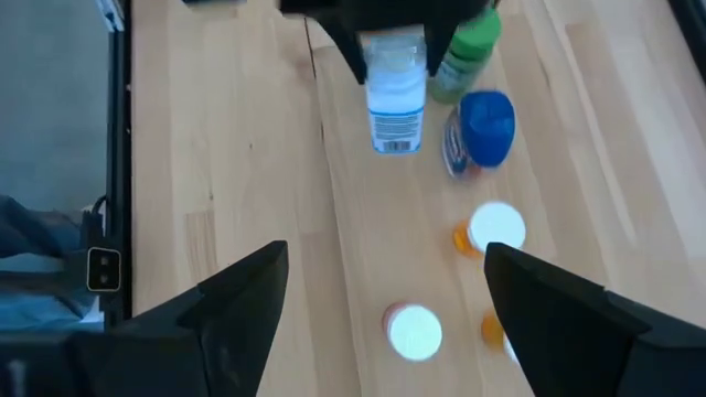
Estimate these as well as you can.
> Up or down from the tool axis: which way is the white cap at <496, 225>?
down
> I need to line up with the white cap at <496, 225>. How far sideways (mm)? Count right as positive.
109
